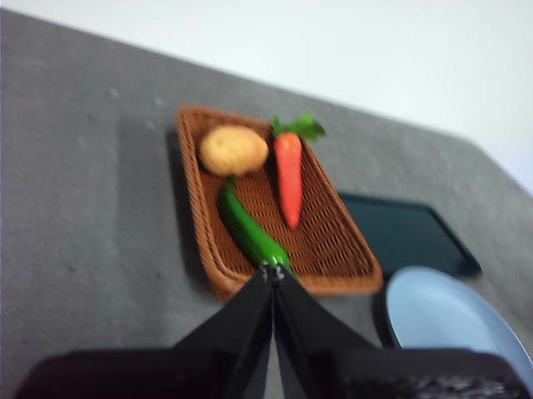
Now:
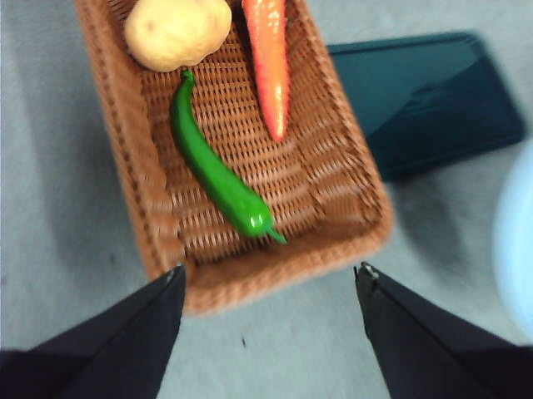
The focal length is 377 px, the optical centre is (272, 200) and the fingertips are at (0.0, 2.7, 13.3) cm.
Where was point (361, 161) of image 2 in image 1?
[355, 235]
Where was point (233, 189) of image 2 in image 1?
[262, 235]
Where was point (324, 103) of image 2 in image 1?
[327, 204]
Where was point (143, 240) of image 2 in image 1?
[203, 237]
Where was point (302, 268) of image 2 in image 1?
[315, 282]
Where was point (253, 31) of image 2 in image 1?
[280, 160]
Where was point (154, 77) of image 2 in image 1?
[209, 178]
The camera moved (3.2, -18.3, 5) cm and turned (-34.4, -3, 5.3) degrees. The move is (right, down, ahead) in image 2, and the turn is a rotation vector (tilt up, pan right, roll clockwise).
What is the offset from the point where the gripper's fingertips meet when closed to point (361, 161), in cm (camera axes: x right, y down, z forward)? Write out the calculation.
Match in image 1: (355, 235)
Lens distortion: small
With the camera's turn undone = (355, 235) rotated by (34.4, 3, -5.3) degrees = (382, -22)
Disparity in y = -22 − 161 = -183 px
Pixels from centre = -22 − 200 = -222 px
Depth = (focal length × move down − pixels from centre × move ahead) ÷ disparity = (377 × (-18.3) − (-222) × 5) ÷ (-183) = (-6899.1 − (-1110)) ÷ (-183) = -5789.1 ÷ (-183) = 31.6 cm
Right of the camera = (x − centre x) × depth ÷ focal length = (361 − 272) × 31.6 ÷ 377 = 7.5 cm
Down from the camera = (y − centre y) × depth ÷ focal length = (161 − 200) × 31.6 ÷ 377 = -3.3 cm
Offset = (right, down, depth) − fingertips = (7.5, -3.3, 31.6) − (0.0, 2.7, 13.3) = (7.5, -6.0, 18.3) cm
Between the fingers? no
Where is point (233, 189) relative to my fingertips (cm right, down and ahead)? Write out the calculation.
Match in image 1: (262, 235)
Lens distortion: small
With the camera's turn undone = (262, 235) rotated by (34.4, 3, -5.3) degrees = (274, -10)
Disparity in y = -10 − 189 = -199 px
Pixels from centre = -10 − 200 = -210 px
Depth = (focal length × move down − pixels from centre × move ahead) ÷ disparity = (377 × (-18.3) − (-210) × 5) ÷ (-199) = (-6899.1 − (-1050)) ÷ (-199) = -5849.1 ÷ (-199) = 29.4 cm
Right of the camera = (x − centre x) × depth ÷ focal length = (233 − 272) × 29.4 ÷ 377 = -3.0 cm
Down from the camera = (y − centre y) × depth ÷ focal length = (189 − 200) × 29.4 ÷ 377 = -0.9 cm
Offset = (right, down, depth) − fingertips = (-3.0, -0.9, 29.4) − (0.0, 2.7, 13.3) = (-3.0, -3.6, 16.1) cm
Between the fingers? no
